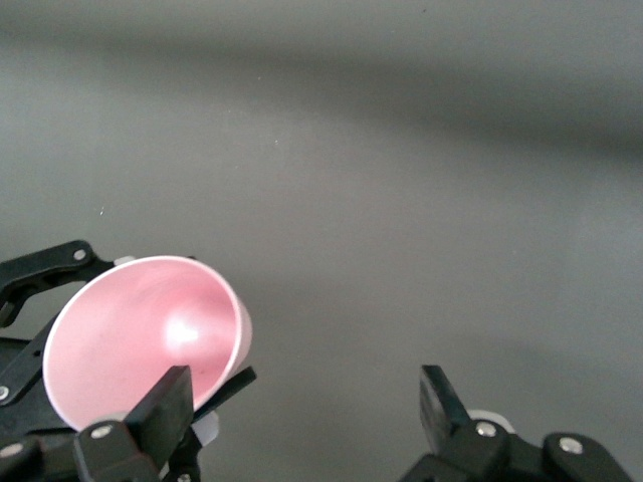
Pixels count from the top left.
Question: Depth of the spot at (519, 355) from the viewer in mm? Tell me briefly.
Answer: I'd estimate 534mm.

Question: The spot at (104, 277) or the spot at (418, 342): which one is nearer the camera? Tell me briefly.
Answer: the spot at (104, 277)

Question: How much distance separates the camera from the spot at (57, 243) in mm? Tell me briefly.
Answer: It's about 790mm away.

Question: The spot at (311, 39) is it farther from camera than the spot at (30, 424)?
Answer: Yep

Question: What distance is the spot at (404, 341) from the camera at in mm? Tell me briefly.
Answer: 583mm from the camera.

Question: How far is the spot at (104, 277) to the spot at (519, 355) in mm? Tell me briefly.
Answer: Best guess: 528mm.

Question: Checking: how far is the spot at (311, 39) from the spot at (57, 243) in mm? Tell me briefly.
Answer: My estimate is 644mm.

